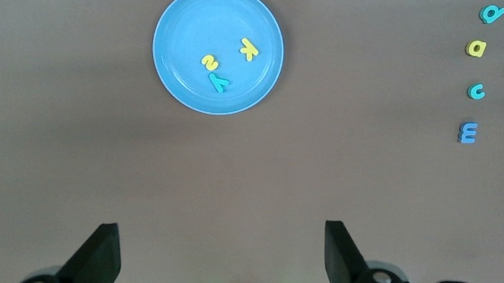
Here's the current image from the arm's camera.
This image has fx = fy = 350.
The end effector reaches the blue plate located at (220, 25) with its fingertips after moving 30 mm left, 139 mm up and 383 mm forward.
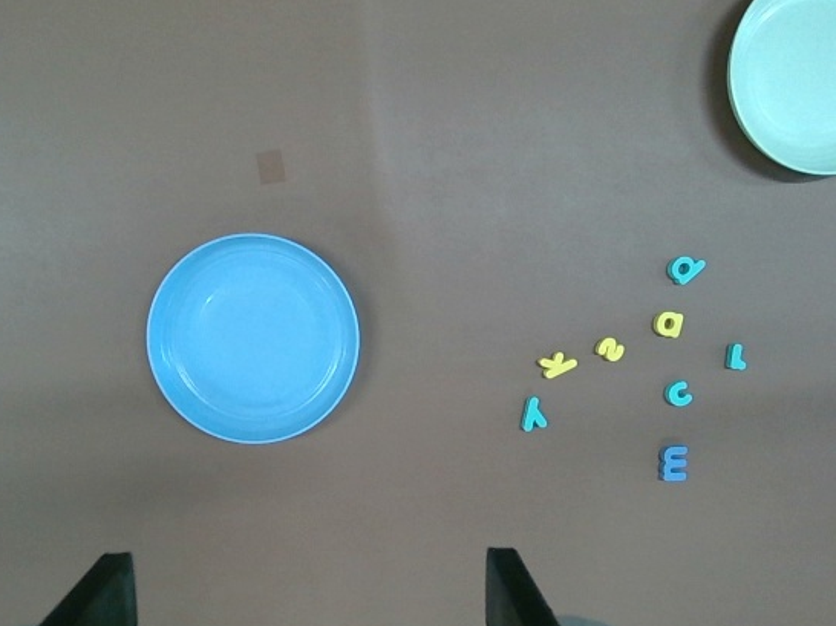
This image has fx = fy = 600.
The end effector reaches the blue plate located at (251, 316) with its fingertips after moving 85 mm left, 47 mm up and 410 mm forward.
